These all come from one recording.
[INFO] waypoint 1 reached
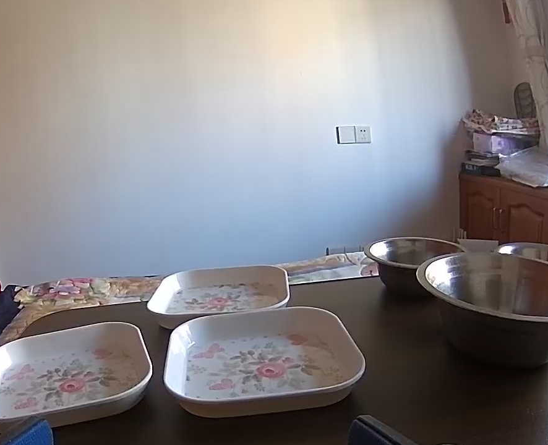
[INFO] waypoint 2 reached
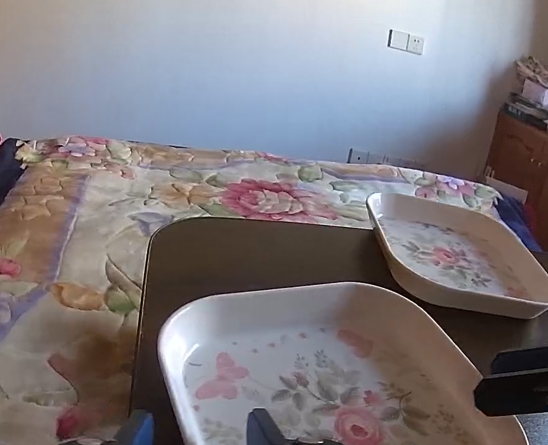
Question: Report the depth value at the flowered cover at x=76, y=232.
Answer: 0.74 metres.

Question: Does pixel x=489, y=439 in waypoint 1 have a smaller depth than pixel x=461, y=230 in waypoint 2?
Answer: Yep.

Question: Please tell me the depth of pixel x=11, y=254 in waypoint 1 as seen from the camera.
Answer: 2.03 metres.

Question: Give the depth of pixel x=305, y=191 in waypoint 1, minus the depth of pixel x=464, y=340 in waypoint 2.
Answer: 1.92 metres.

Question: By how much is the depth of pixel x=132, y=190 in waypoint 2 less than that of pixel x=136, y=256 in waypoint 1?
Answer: 1.15 metres.

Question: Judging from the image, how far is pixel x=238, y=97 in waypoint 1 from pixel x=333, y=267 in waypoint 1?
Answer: 1.01 metres.

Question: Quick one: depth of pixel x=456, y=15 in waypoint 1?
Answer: 2.12 metres.

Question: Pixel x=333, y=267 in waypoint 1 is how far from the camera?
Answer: 1.44 metres.

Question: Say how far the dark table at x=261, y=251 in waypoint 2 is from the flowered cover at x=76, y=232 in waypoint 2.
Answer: 0.54 metres.

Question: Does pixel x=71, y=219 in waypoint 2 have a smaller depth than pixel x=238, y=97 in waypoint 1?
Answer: Yep.

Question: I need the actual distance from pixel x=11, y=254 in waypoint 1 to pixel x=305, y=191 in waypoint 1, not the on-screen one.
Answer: 1.48 metres.

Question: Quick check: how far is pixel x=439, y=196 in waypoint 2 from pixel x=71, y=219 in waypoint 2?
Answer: 0.97 metres.

